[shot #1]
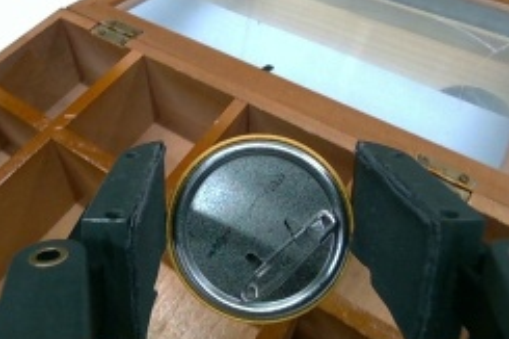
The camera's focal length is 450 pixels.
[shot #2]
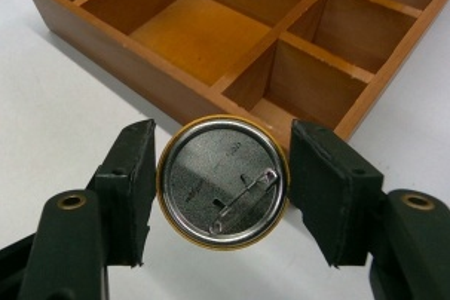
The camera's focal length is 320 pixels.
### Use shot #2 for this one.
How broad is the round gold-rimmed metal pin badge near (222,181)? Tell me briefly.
It measures about 3.6 centimetres.

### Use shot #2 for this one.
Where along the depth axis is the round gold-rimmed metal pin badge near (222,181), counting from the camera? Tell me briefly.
That's 9.1 centimetres.

